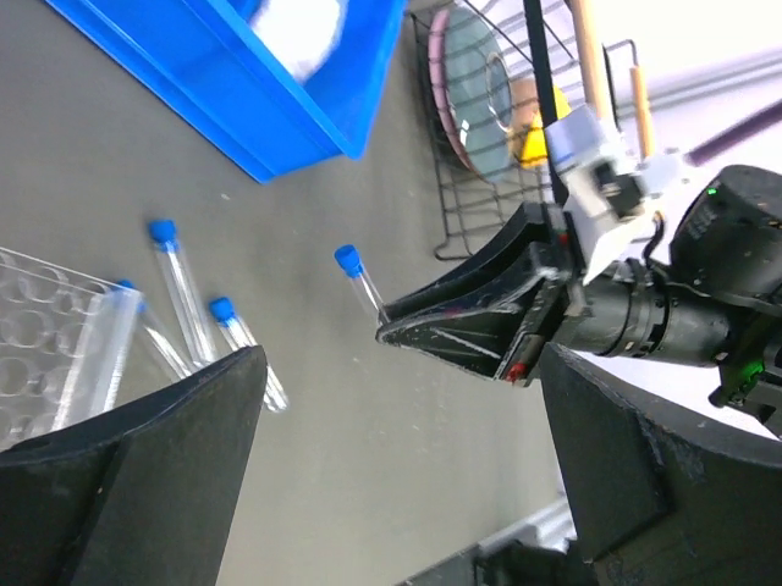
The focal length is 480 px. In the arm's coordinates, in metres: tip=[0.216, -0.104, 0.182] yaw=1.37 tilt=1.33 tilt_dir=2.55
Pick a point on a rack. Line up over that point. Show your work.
Rack: at (38, 353)
Spot straight below the gripper: (119, 376)
Gap right in the image ≈ -0.037 m
Gap up in the image ≈ 0.008 m
Image right, in the arm's axes = (cos(yaw), sin(yaw)) = (cos(1.37), sin(1.37)) = (0.199, 0.980)
Image up, in the arm's axes = (-sin(yaw), cos(yaw)) = (-0.980, 0.199)
Move = gap right × image right + gap up × image up = -0.037 × (0.199, 0.980) + 0.008 × (-0.980, 0.199) = (-0.015, -0.035) m
Target = tip + move = (0.216, -0.104) + (-0.015, -0.035) = (0.201, -0.139) m
Distance to move = √((-0.015)² + (-0.035)²) = 0.038 m
Lined up before moving (within 0.02 m)? 0.038 ≥ 0.02, so no
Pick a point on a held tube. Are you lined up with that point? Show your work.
Held tube: at (361, 278)
Spot straight below the gripper: (119, 376)
Gap right in the image ≈ 0.086 m
Gap up in the image ≈ 0.057 m
Image right, in the arm's axes = (cos(yaw), sin(yaw)) = (cos(1.37), sin(1.37)) = (0.199, 0.980)
Image up, in the arm's axes = (-sin(yaw), cos(yaw)) = (-0.980, 0.199)
Move = gap right × image right + gap up × image up = 0.086 × (0.199, 0.980) + 0.057 × (-0.980, 0.199) = (-0.039, 0.096) m
Target = tip + move = (0.216, -0.104) + (-0.039, 0.096) = (0.177, -0.008) m
Distance to move = √((-0.039)² + 0.096²) = 0.104 m
Lined up (within 0.02 m)? 0.104 ≥ 0.02, so no
